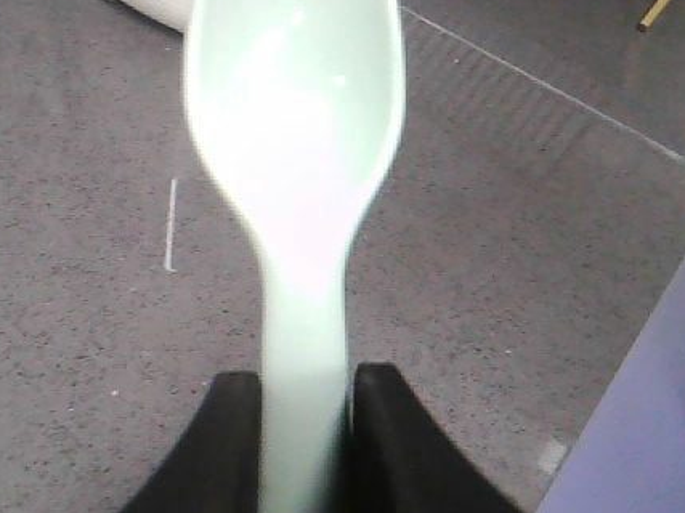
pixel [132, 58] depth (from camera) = 0.704m
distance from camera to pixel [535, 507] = 0.494m
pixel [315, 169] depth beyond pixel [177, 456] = 0.045m
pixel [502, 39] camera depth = 0.883m
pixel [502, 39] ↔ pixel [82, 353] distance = 0.603m
